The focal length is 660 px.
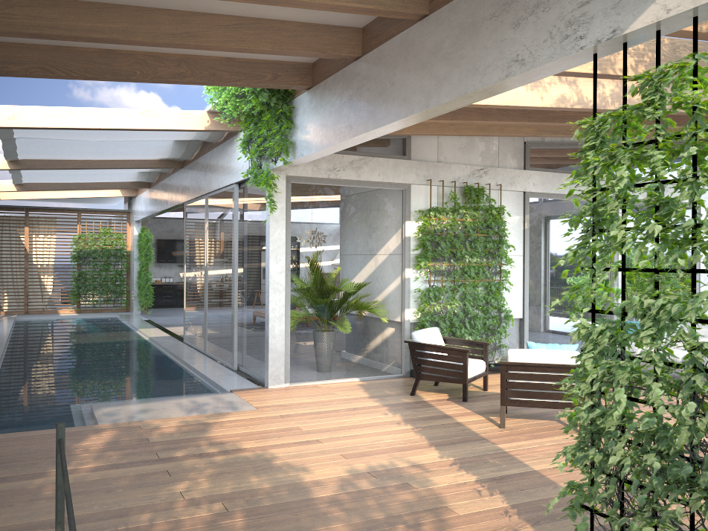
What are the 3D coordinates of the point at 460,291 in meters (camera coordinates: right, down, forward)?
(1.48, 0.36, 9.12)

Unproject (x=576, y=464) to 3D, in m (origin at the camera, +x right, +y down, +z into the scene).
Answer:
(1.19, 1.06, 3.53)

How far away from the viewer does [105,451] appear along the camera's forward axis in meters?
5.45

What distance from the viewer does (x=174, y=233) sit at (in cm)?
2259

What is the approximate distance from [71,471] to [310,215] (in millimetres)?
4413

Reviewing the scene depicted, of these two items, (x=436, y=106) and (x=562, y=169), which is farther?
(x=562, y=169)

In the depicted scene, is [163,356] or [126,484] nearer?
[126,484]

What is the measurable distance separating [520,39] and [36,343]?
12.0 m

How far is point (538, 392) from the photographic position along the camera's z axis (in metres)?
6.23

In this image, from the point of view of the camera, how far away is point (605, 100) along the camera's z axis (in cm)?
756

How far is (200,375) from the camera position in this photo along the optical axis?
952 centimetres

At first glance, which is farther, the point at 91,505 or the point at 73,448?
the point at 73,448

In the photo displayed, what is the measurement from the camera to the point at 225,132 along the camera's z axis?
1003 centimetres

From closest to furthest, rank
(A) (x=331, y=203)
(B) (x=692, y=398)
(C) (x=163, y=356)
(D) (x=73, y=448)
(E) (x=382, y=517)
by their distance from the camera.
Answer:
(B) (x=692, y=398), (E) (x=382, y=517), (D) (x=73, y=448), (A) (x=331, y=203), (C) (x=163, y=356)

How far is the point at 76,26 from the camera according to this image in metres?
4.88

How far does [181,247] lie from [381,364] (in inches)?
588

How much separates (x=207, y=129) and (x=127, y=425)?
441cm

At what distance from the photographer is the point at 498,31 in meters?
4.11

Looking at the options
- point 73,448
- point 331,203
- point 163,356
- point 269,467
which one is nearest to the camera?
point 269,467

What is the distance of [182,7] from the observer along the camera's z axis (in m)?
5.14

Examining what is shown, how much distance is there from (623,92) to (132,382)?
756 centimetres

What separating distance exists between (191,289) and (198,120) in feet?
13.7

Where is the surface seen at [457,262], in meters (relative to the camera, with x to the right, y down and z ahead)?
(1.46, -0.04, 9.25)
